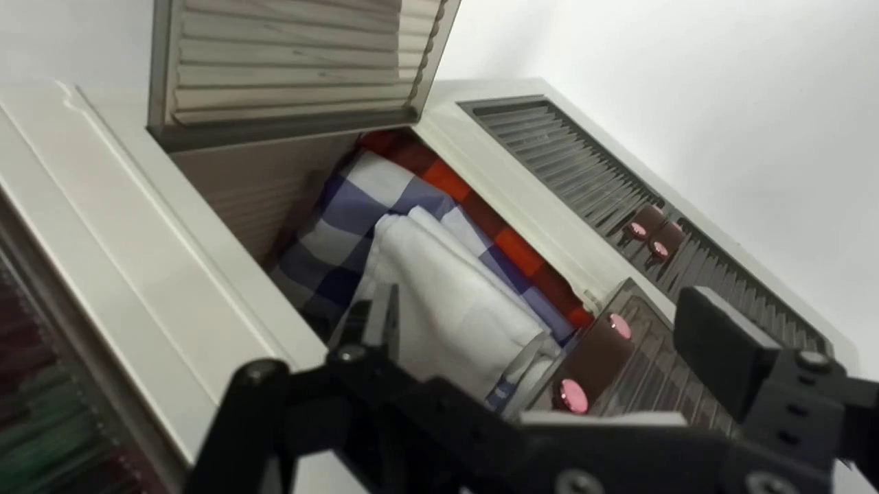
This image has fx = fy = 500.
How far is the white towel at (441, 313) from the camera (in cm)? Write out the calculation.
Real size ≈ 14.7 cm
Endpoints: (372, 244), (503, 375)
Size in pixels = √((503 - 372)² + (375 - 244)²) = 185 px
Depth = focal length × real size / size in pixels = 500 × 14.7 / 185 = 39.7 cm
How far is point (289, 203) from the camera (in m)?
0.435
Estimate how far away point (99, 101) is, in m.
0.240
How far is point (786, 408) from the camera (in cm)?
9.2
